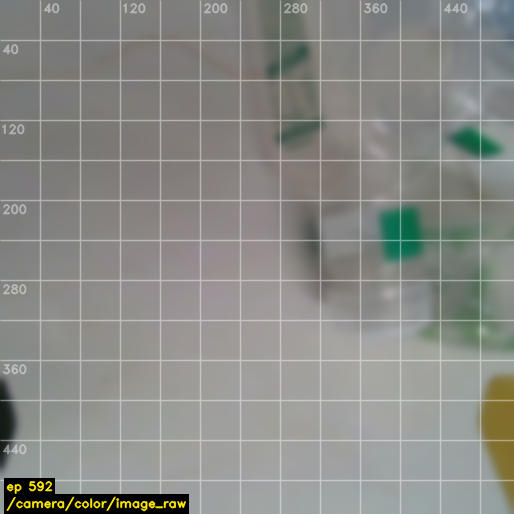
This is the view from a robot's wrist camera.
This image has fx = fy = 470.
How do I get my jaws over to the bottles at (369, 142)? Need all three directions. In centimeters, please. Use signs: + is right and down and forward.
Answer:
+4.4, -2.7, +9.1
